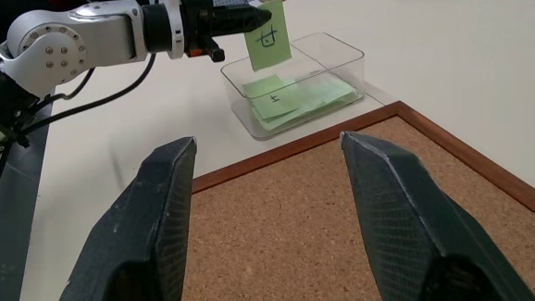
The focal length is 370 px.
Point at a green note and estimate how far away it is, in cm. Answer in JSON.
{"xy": [267, 37], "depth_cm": 42.1}
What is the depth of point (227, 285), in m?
0.252
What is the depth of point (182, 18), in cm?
35.3
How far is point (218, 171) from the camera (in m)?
0.352
